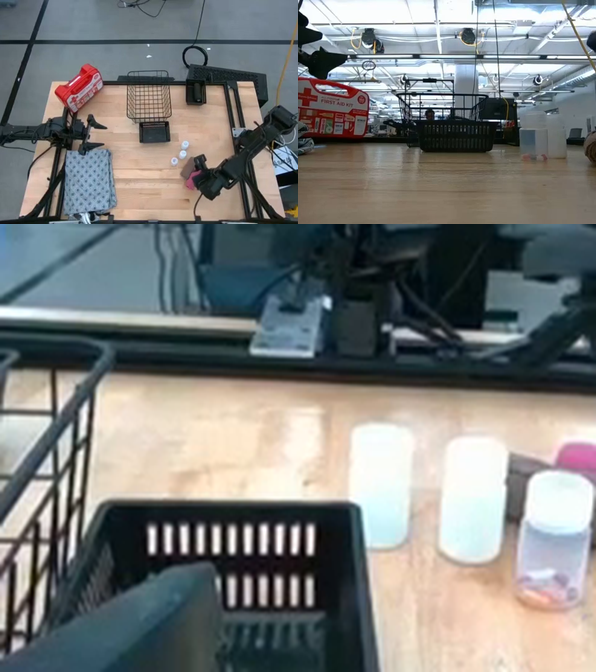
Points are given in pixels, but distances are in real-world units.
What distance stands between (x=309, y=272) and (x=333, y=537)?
0.410m

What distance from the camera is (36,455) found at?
1.016 ft

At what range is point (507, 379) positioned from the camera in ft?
2.474

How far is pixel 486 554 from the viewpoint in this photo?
48.8cm

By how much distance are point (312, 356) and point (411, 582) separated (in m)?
0.325

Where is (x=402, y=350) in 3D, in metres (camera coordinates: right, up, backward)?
(0.090, 0.082, -0.793)

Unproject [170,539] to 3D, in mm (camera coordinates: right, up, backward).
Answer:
(-54, -40, -430)

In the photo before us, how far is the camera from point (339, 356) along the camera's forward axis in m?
0.767

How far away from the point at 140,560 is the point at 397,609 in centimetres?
11.9

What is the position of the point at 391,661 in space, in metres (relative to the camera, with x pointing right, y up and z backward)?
(0.042, -0.093, -0.411)

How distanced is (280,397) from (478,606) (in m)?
0.311

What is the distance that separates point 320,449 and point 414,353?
19.5 cm

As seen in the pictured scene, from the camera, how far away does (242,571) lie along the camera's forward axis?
0.432 m

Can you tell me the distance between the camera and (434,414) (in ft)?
2.278

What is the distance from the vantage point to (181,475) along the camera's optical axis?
0.590m

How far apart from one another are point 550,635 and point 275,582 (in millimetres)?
130

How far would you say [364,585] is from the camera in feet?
1.202

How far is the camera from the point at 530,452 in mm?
630
